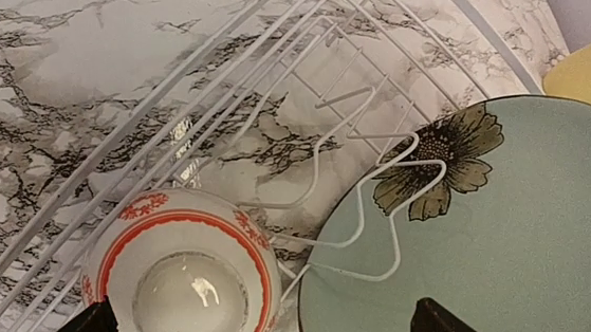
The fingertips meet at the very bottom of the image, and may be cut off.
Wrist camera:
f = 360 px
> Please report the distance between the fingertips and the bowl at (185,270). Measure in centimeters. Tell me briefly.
My estimate: 5.3 cm.
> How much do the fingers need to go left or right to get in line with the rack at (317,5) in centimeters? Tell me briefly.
About 5.1 cm to the right.
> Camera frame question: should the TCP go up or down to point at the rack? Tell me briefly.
Up, in its own frame.
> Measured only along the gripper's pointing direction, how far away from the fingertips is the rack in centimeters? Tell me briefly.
26.6 cm.
